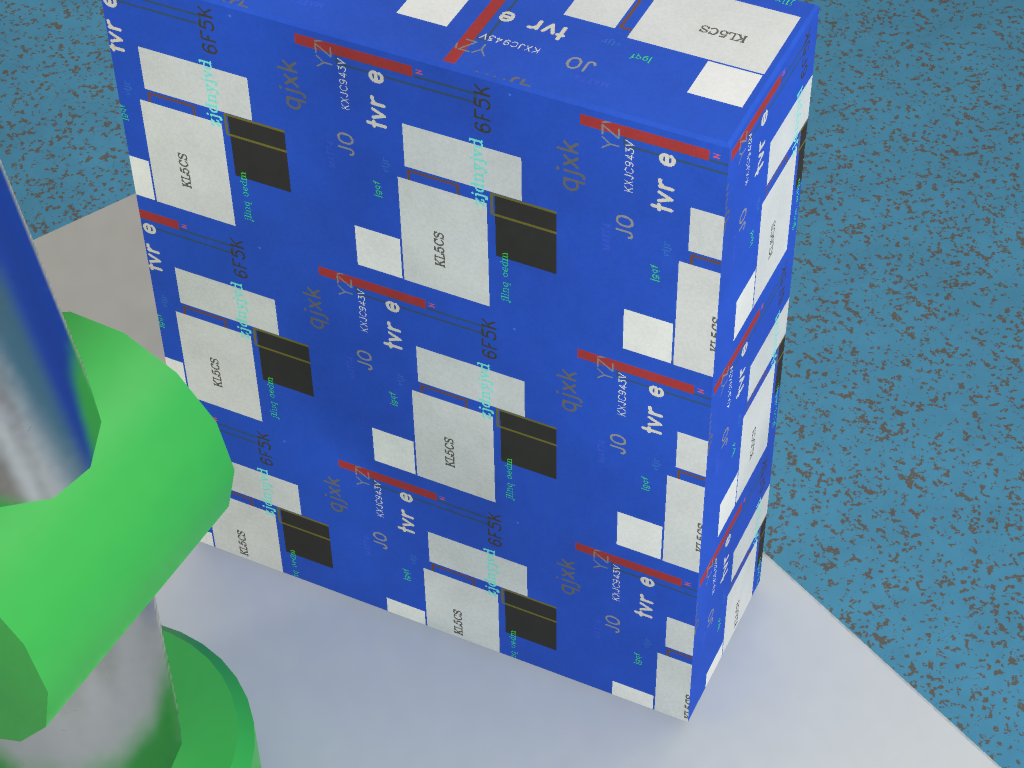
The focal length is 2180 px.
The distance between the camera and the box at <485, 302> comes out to 52.2 cm.
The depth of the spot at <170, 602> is 63.3 cm.
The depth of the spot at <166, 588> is 63.7 cm.
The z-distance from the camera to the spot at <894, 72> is 185.3 cm.
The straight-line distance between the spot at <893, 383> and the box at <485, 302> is 110.7 cm.
